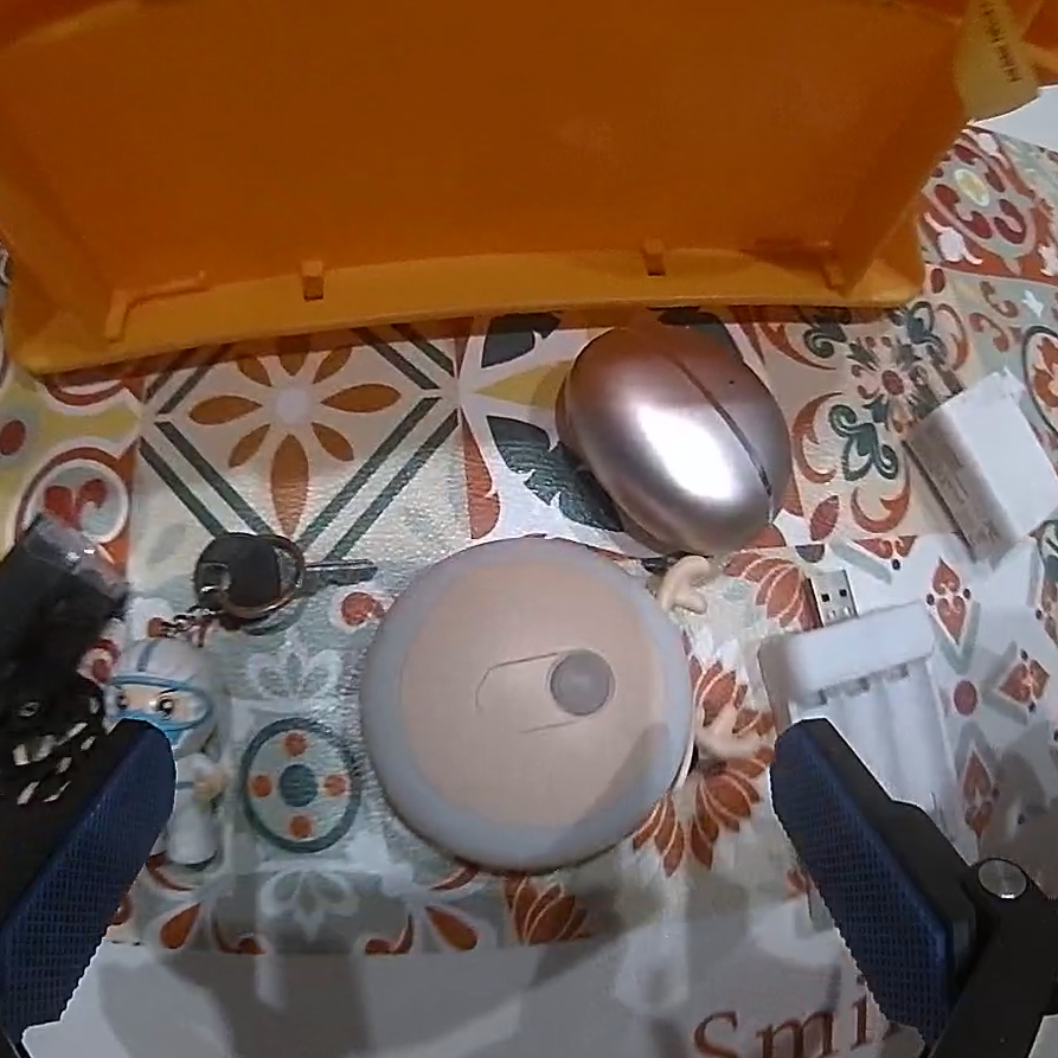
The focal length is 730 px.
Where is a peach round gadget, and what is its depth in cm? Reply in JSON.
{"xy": [526, 707], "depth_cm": 13.7}
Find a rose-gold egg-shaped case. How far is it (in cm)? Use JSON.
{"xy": [672, 449], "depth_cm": 16.3}
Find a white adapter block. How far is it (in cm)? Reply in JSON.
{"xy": [986, 473], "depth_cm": 16.9}
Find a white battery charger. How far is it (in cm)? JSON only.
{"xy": [873, 675], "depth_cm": 16.5}
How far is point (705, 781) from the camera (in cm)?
16.4
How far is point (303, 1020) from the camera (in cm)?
14.3
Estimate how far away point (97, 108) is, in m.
0.113
